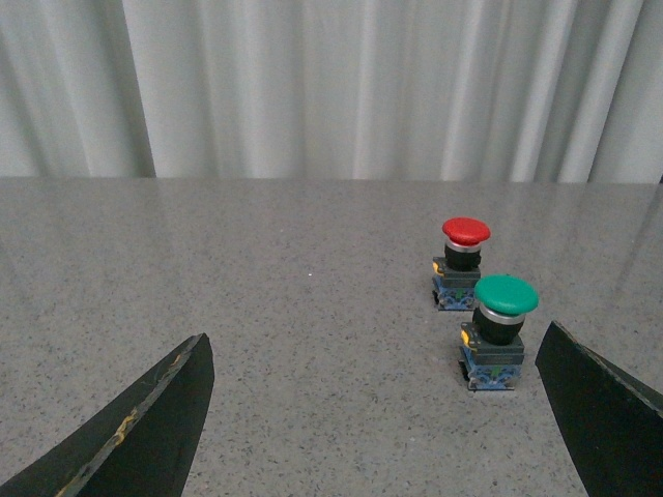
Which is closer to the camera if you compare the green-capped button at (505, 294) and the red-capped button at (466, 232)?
The green-capped button
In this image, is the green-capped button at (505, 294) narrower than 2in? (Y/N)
Y
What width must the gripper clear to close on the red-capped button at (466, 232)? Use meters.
0.037m
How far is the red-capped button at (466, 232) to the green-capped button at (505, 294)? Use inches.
3.4in
